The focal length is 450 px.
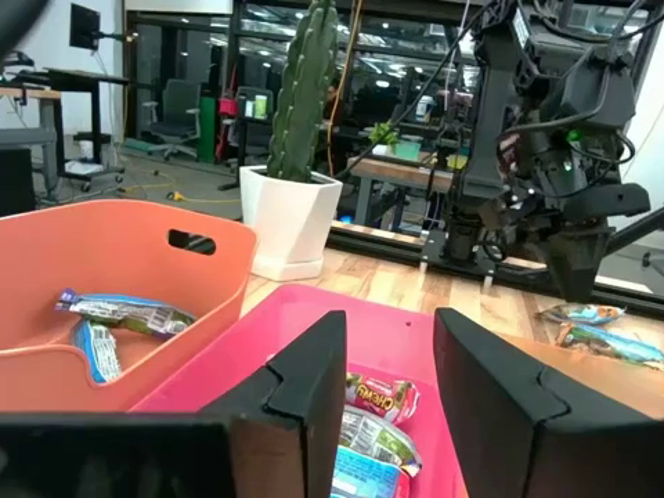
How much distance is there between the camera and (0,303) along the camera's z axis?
39.7 cm

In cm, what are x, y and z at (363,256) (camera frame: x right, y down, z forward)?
(6.0, 1.4, 84.4)

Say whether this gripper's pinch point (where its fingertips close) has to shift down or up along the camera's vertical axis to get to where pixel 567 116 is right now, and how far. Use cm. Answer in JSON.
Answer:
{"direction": "up", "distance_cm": 14.2}

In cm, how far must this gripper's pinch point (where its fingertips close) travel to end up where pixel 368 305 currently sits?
35.0

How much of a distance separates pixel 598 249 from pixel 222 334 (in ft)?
1.211

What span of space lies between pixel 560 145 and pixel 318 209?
338mm

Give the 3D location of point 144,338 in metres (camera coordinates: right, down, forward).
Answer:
(-0.189, 0.090, 0.460)

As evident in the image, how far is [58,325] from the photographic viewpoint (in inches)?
17.89

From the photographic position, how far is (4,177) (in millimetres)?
3052

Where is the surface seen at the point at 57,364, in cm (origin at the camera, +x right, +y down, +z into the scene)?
(-13.9, 5.9, 23.2)

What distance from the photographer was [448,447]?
1.133 feet

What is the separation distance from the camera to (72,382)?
242 millimetres

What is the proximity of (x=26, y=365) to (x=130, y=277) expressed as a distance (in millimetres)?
293

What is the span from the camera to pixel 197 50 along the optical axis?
15.997ft

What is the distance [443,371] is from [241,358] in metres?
0.320

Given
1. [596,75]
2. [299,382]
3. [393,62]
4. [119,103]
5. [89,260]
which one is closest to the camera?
[299,382]

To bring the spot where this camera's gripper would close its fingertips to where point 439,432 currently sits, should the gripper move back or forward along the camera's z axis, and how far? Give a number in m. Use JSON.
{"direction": "forward", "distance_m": 0.268}

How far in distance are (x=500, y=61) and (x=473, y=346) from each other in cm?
67.0

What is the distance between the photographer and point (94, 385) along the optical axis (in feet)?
0.841

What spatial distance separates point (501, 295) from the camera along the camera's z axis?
0.740 m

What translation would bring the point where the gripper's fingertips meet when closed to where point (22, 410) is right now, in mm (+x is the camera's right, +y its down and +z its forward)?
(-171, 62, 122)

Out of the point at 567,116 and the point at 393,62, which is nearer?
the point at 567,116

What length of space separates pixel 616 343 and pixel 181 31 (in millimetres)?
5356

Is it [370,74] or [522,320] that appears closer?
[522,320]

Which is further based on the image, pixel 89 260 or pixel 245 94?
pixel 245 94

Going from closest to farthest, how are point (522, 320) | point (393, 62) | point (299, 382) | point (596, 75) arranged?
point (299, 382) < point (596, 75) < point (522, 320) < point (393, 62)

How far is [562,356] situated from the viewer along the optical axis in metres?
0.414
